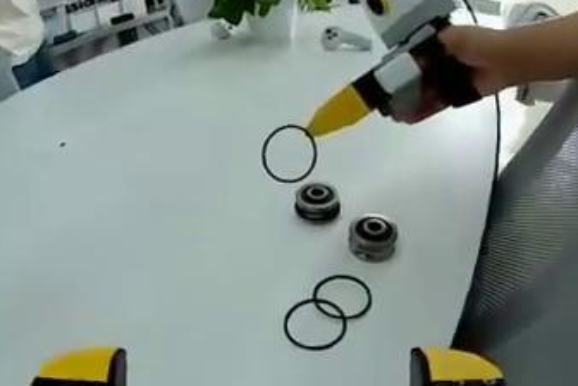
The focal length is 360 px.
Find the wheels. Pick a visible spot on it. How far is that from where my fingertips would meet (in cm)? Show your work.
Where the fingertips would meet: pixel (291, 357), depth ≈ 11.6 cm
Wheels: pixel (320, 204), depth ≈ 32.7 cm
Ahead = object depth − fingertip depth = 32.7 − 11.6 = 21.1 cm
Right of the fingertips ≈ 3.3 cm
Down from the fingertips ≈ -4.4 cm
Total distance = √(ahead² + right² + down²) = √(21.1² + 3.3² + (-4.4)²) = 21.8 cm
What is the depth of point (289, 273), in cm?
28.6
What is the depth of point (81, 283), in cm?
28.1
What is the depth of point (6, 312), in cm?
24.8
